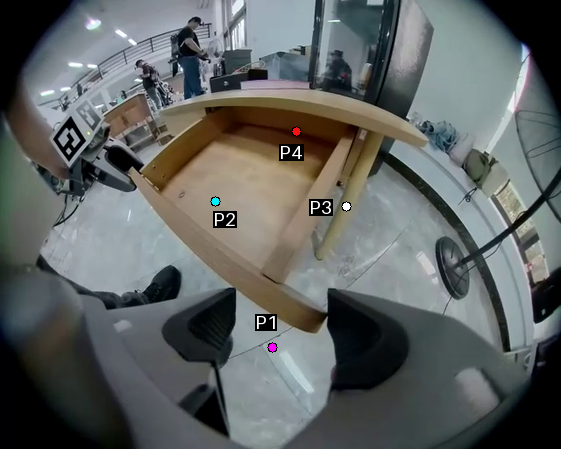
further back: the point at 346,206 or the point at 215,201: The point at 346,206.
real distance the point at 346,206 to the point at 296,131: 8.4 inches.
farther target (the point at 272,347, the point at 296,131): The point at 272,347.
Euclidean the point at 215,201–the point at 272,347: 17.5 inches.
